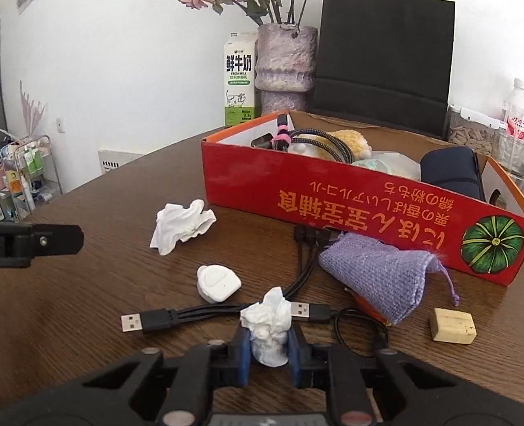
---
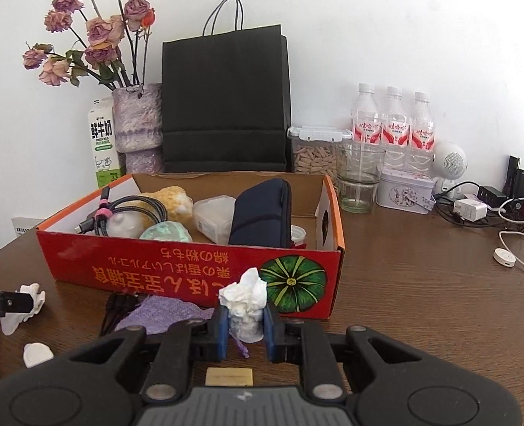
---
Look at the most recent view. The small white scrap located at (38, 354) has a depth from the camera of 15.7 cm.
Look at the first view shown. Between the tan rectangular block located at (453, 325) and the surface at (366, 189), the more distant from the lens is the surface at (366, 189).
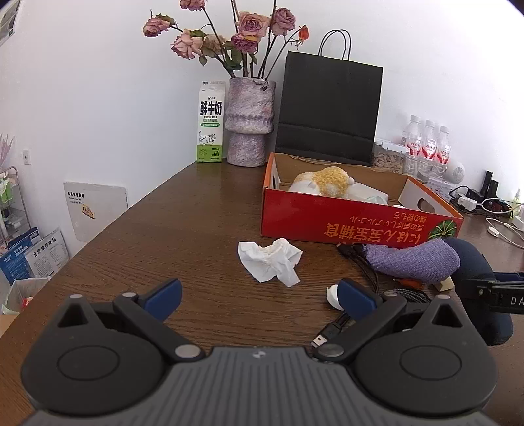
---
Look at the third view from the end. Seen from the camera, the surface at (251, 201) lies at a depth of 30.1 cm.
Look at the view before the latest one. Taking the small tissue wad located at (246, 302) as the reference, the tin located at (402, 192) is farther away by 34.2 cm.
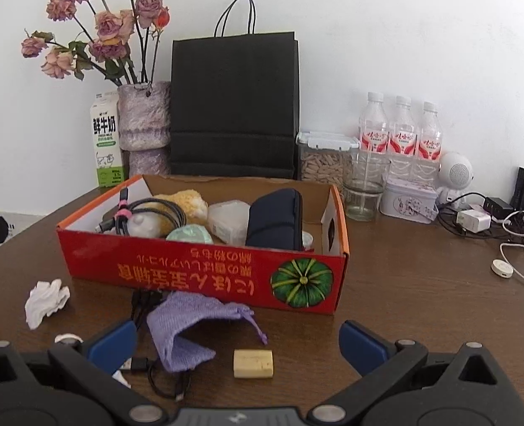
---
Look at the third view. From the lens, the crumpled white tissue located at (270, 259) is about 25.4 cm away.
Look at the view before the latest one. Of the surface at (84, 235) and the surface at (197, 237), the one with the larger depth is the surface at (84, 235).
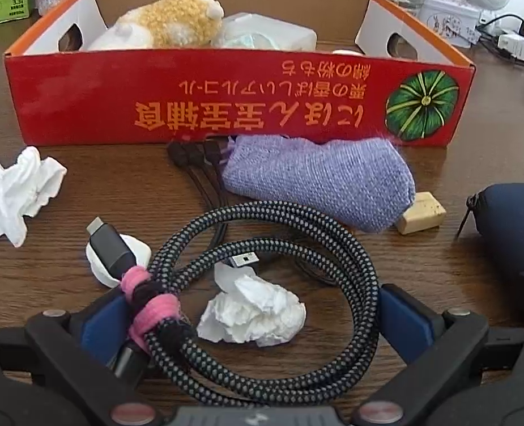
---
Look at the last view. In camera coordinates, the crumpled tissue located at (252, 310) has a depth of 16.5 cm.
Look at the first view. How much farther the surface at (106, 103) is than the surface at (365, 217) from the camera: 78.9 cm.
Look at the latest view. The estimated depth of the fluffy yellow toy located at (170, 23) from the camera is 32.1 cm.
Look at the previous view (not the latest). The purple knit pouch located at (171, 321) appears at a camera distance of 20.9 cm.
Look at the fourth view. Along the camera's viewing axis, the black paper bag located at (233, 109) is 57.1 cm out.
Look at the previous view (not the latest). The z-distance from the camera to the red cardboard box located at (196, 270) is 29.8 cm.
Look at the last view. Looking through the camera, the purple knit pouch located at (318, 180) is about 18.8 cm away.
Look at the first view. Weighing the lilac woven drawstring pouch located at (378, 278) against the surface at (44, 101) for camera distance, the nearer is the lilac woven drawstring pouch located at (378, 278).
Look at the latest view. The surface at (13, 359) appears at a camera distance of 8.4 cm.
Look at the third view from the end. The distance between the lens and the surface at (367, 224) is 30.9 cm.
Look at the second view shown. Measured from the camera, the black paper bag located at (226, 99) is 50.0 cm away.
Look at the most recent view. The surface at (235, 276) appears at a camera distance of 17.1 cm.
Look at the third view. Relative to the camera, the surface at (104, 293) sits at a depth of 20.8 cm.
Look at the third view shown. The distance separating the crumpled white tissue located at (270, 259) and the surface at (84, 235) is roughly 117.5 cm.
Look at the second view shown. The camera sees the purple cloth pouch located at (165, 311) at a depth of 22.5 cm.
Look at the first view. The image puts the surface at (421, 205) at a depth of 22.0 cm.
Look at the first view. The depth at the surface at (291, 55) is 54.0 cm.
